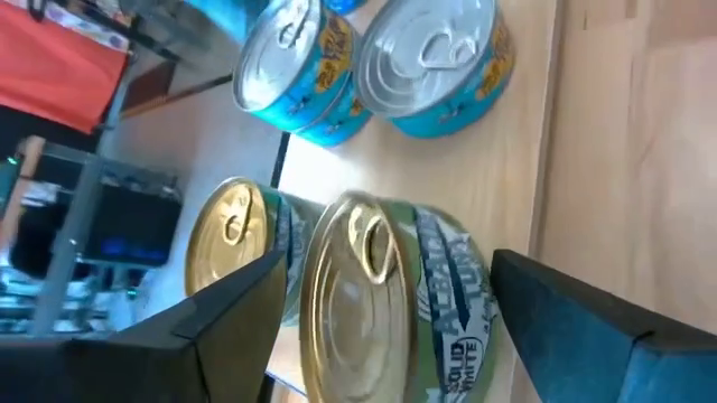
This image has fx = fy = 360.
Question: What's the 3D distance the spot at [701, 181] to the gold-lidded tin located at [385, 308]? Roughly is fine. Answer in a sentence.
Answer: It's about 16cm.

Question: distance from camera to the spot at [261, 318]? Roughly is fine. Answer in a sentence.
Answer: I'd say 8cm.

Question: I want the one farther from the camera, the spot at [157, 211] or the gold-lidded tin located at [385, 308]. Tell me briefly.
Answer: The spot at [157, 211].

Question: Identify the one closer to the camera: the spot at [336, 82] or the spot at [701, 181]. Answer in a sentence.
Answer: That's the spot at [701, 181].

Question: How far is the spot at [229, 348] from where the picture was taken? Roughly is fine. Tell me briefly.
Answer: Looks like 7cm.

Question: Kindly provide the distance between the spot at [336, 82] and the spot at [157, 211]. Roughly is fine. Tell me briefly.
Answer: Approximately 251cm.

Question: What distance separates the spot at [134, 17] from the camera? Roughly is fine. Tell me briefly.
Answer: About 304cm.

